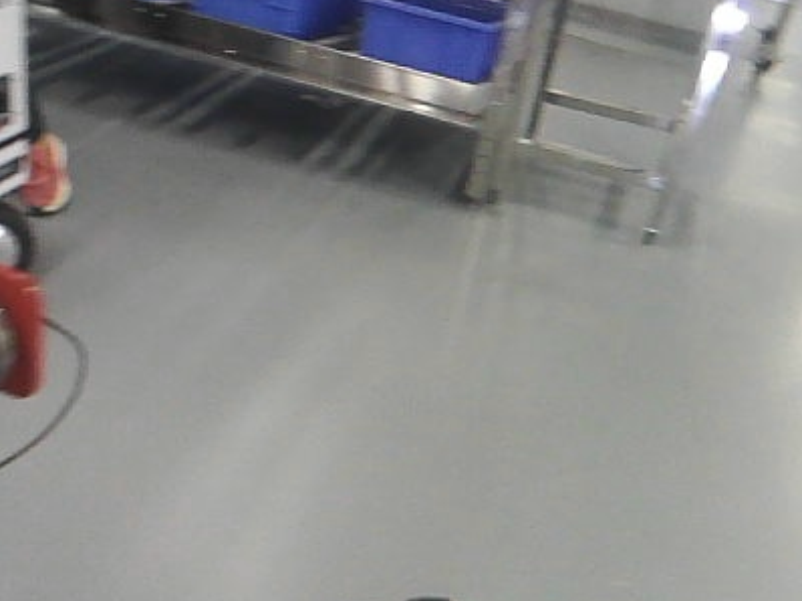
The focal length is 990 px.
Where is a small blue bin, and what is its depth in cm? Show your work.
Position in the image: (428, 29)
Edges: (366, 12), (499, 45)
Size in the image = √((499 - 366)² + (45 - 12)²) = 137 px
Real size ≈ 36.5 cm
Distance = focal length × real size / size in the image = 990 × 36.5 / 137 = 263.8 cm
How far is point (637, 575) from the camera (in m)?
1.707
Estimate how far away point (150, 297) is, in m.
2.210
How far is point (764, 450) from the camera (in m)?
2.101
